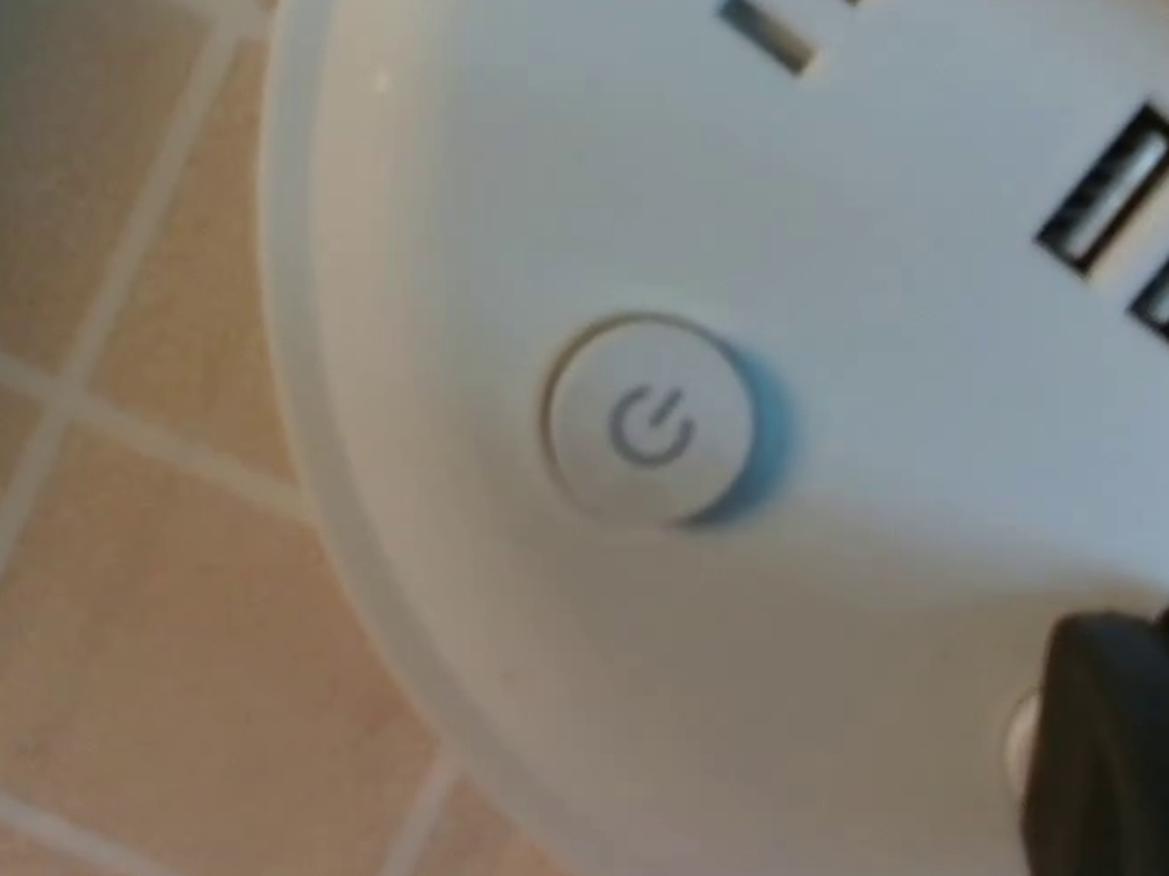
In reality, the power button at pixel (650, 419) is 15 millimetres wide.
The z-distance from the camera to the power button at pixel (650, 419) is 120 millimetres.
